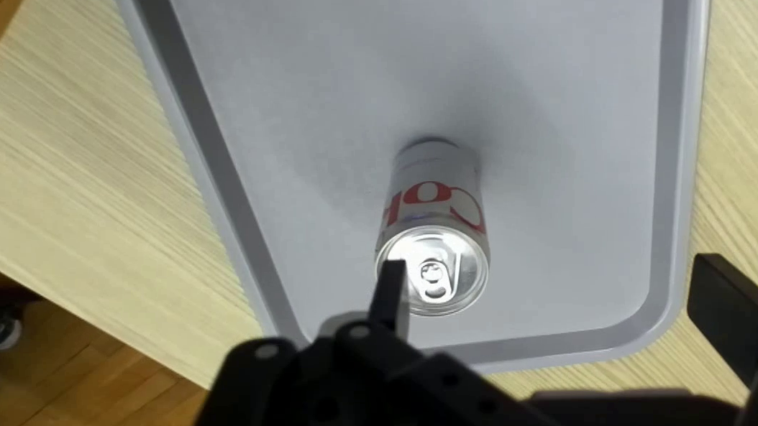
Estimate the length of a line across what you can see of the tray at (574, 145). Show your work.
Real size ≈ 30.6 cm
Edge pixels: (190, 169), (693, 169)
Apparent size = 693 − 190 = 503 px
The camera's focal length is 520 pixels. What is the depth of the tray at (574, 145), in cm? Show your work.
Depth = focal length × real size ÷ apparent size = 520 × 30.6 ÷ 503 = 31.6 cm
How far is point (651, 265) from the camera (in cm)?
37.4
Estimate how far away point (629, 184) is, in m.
0.342
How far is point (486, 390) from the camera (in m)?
0.086
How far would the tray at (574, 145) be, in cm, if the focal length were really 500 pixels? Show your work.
Depth = focal length × real size ÷ apparent size = 500 × 30.6 ÷ 503 = 30.4 cm
